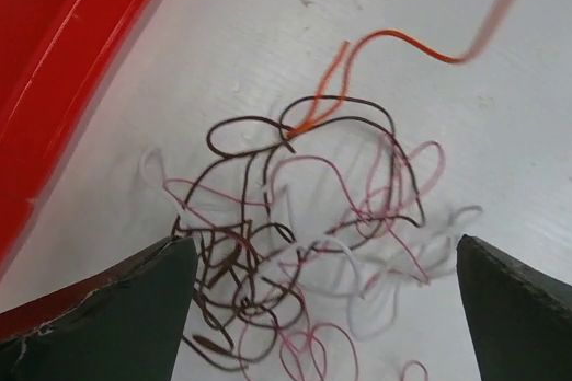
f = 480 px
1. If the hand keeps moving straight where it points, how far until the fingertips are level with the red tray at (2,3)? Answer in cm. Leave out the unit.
11.7
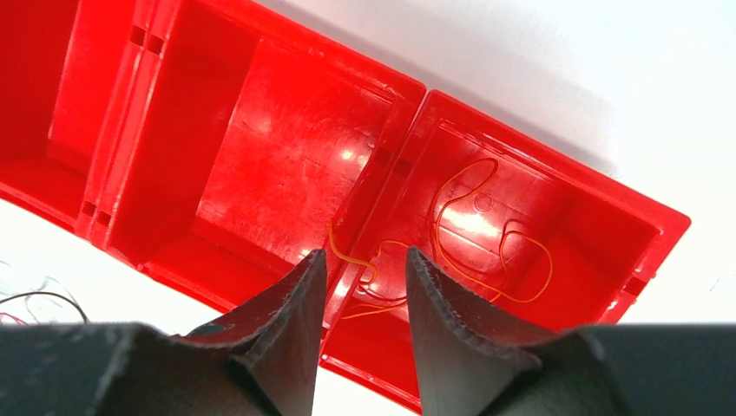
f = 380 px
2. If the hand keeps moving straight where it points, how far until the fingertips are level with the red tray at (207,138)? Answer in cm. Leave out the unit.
9.9
